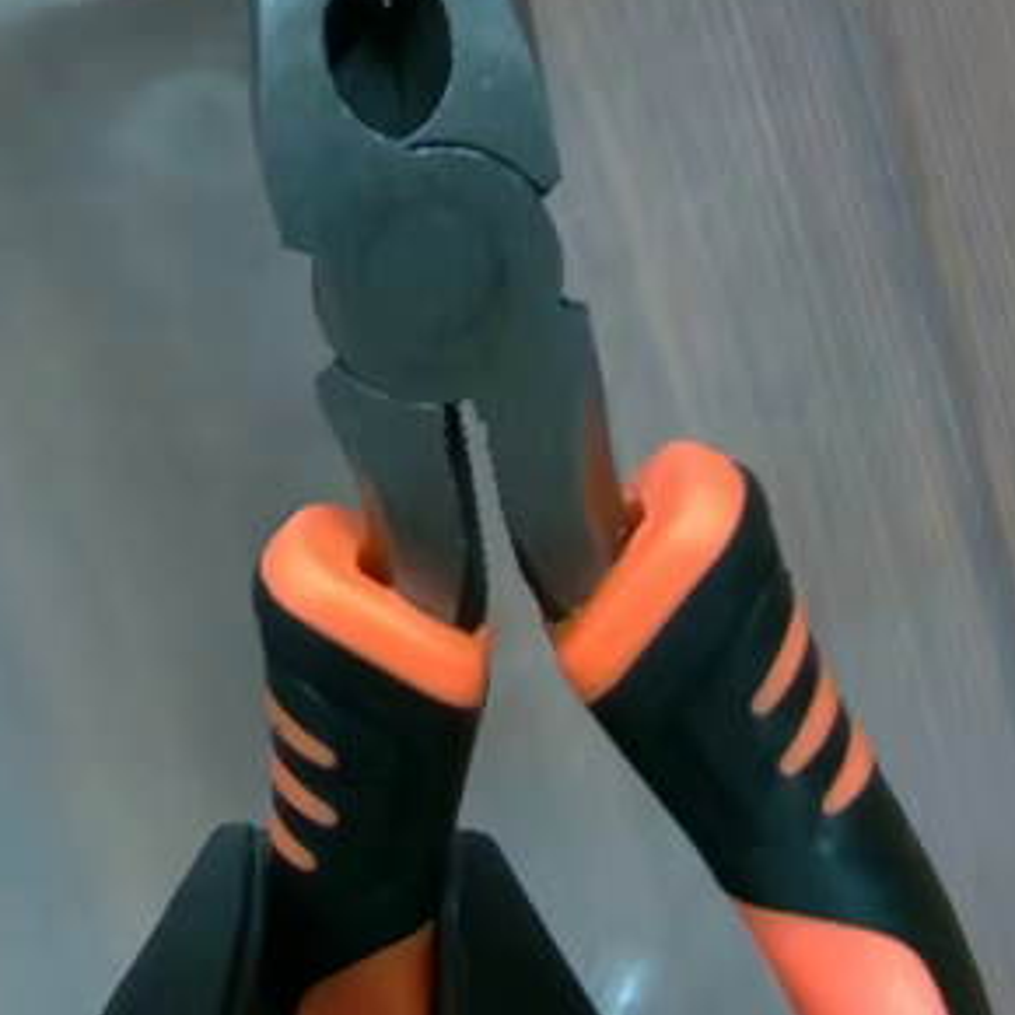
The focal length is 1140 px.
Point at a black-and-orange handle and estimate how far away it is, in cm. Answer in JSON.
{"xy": [372, 666], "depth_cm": 7.0}
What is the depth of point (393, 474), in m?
0.07
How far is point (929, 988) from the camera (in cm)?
7.0
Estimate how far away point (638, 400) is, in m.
0.18
